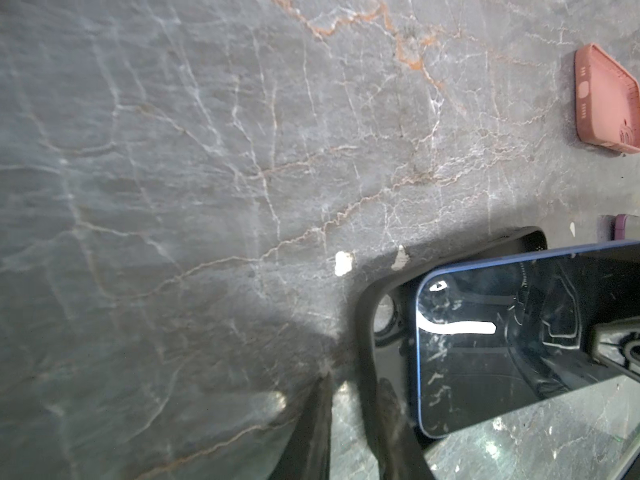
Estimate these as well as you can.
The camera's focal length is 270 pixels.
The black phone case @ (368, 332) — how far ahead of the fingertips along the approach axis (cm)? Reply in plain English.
1.3 cm more.
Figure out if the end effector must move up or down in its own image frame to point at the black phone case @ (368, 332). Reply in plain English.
Move up in the image.
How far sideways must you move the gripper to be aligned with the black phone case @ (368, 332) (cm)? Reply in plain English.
From here, 0.7 cm to the right.
